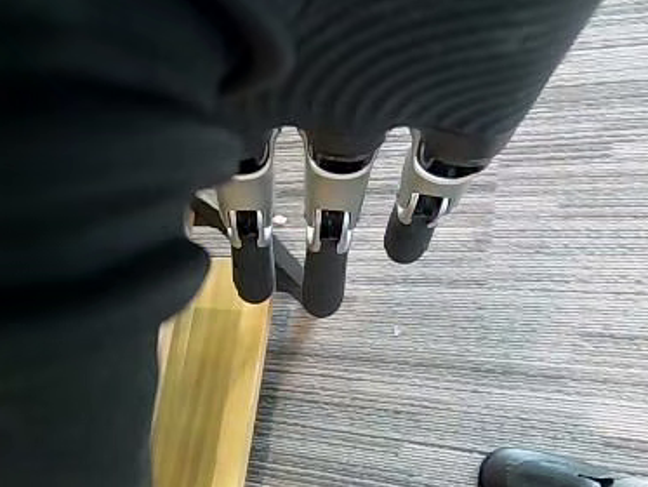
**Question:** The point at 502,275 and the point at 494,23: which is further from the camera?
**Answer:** the point at 502,275

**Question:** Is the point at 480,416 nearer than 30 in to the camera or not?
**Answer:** yep

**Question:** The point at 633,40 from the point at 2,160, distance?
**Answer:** ~28.8 in

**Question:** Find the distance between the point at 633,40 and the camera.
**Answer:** ~25.1 in

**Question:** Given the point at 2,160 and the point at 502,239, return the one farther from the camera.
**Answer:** the point at 502,239

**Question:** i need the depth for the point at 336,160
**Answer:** ~5.0 in

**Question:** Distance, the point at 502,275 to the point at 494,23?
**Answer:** ~21.3 in

